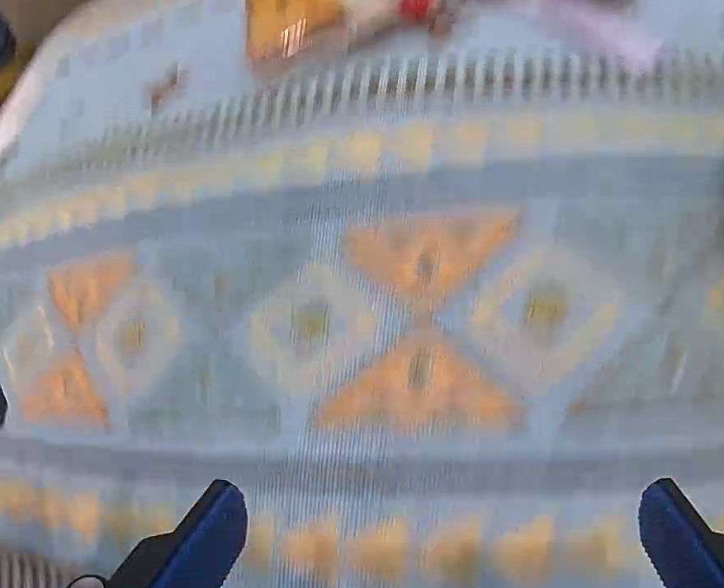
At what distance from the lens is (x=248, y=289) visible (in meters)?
0.24

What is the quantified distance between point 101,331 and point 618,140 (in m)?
0.29

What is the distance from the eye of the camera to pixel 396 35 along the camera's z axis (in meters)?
0.29

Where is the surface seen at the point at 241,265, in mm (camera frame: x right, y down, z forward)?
(-59, -15, 246)

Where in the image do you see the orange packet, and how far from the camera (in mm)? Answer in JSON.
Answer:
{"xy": [289, 8], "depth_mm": 294}

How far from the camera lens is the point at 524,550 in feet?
0.52

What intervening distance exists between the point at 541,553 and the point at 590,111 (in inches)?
8.10

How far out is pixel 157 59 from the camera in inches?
14.19

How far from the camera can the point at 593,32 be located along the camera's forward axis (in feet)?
0.82

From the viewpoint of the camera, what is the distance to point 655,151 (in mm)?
207

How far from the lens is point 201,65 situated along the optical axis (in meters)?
0.33

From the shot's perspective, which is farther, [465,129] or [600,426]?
[465,129]

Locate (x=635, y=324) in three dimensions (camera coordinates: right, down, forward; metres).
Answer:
(0.107, 0.010, 0.180)

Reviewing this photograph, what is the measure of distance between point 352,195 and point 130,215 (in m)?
0.14

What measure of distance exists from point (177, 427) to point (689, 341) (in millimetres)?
225

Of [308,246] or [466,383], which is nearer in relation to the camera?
[466,383]

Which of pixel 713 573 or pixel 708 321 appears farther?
pixel 708 321

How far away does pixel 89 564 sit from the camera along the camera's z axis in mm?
202
